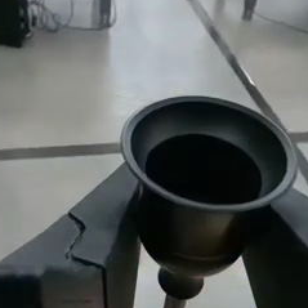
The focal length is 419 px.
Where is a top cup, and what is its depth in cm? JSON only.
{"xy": [177, 259], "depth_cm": 8.7}
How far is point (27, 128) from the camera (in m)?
1.974
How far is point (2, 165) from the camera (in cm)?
176.3
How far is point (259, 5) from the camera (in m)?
3.489
